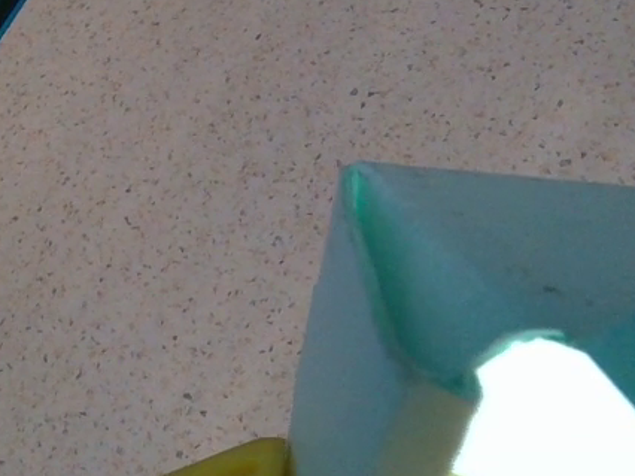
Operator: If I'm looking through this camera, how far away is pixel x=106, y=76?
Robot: 35.1 cm
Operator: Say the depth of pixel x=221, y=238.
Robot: 29.4 cm
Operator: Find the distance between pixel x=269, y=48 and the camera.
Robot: 31.8 cm
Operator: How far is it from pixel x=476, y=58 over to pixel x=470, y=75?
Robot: 0.9 cm
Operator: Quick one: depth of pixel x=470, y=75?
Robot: 27.6 cm
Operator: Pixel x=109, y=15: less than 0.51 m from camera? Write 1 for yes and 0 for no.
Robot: 1
